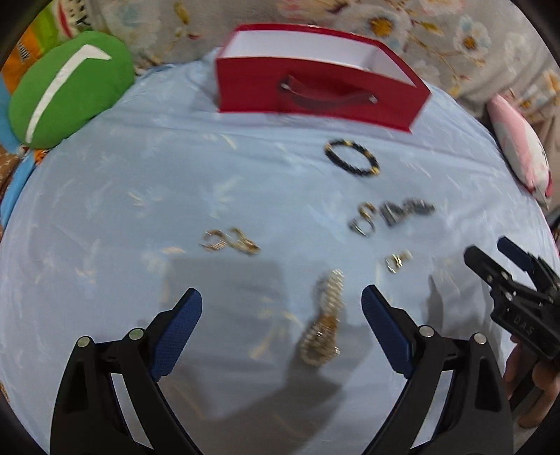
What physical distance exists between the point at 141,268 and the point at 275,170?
0.518ft

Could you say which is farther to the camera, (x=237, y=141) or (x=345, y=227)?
(x=237, y=141)

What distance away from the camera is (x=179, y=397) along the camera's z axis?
102 millimetres

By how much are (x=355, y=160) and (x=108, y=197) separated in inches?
11.49

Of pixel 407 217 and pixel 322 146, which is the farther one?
pixel 322 146

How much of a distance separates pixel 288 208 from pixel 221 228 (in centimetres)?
6.2

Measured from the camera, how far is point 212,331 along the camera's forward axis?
5.20 inches

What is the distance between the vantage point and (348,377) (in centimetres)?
11.9

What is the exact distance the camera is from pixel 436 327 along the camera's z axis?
137mm

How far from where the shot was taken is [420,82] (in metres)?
0.243

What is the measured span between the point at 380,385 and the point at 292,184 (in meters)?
0.193

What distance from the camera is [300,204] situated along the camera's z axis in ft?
0.643

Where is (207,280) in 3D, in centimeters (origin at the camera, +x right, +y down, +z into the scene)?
(-5.5, 3.9, 15.1)

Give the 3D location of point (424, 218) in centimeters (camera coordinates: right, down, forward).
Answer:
(16.1, -1.0, 20.2)

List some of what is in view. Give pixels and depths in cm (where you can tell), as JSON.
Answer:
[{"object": "pearl strand", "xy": [324, 322]}, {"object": "pale blue bedsheet", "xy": [140, 175], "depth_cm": 20.3}]

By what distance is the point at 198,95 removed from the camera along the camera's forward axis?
0.299 meters

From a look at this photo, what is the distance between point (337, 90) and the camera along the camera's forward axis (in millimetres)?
249

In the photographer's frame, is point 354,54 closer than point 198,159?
No
